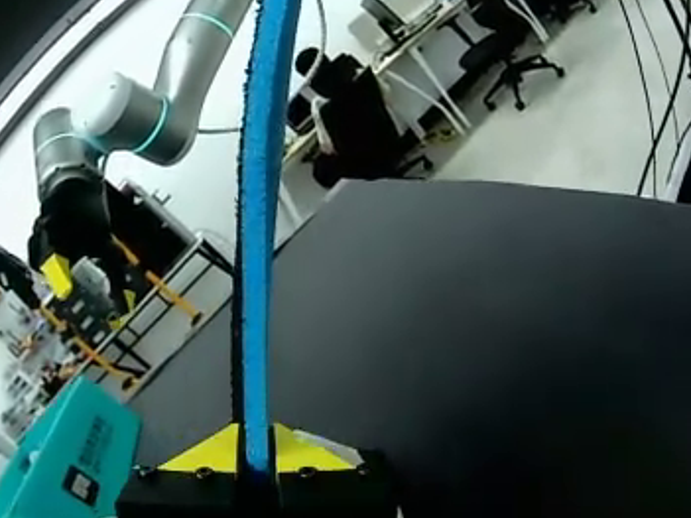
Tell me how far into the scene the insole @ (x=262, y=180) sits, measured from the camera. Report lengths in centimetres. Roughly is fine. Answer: 8 centimetres
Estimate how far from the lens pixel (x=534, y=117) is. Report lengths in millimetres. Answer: 2293 millimetres
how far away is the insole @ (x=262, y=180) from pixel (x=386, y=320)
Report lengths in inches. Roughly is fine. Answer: 15 inches
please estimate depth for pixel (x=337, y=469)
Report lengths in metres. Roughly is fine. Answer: 0.09 metres
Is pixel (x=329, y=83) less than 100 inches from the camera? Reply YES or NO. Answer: YES
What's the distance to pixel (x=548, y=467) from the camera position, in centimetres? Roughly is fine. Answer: 20 centimetres
